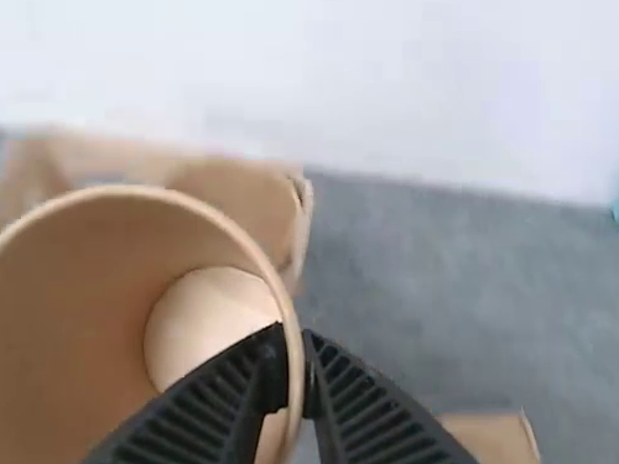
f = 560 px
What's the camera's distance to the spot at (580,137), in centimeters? roughly 45.1 cm
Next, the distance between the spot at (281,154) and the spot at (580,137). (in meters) roughly 0.251 m
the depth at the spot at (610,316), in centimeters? roughly 43.1 cm
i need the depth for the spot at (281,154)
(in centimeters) roughly 49.9 cm
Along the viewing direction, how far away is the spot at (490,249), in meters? roughly 0.463 m
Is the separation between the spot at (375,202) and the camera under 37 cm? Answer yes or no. no
